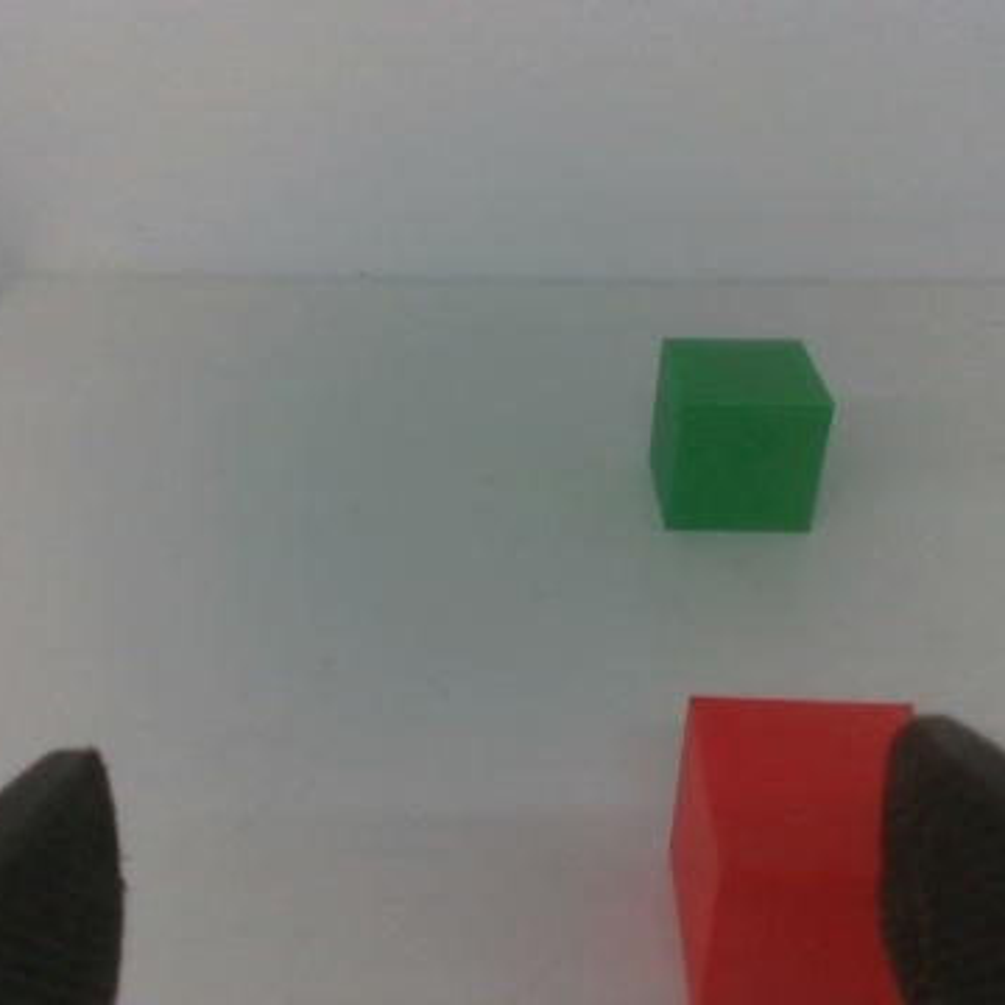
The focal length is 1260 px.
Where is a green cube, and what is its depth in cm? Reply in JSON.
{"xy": [743, 431], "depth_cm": 43.4}
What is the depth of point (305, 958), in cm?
29.7
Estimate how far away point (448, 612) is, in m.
0.411
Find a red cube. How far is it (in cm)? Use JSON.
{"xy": [780, 841], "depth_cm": 24.7}
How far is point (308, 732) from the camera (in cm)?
36.1
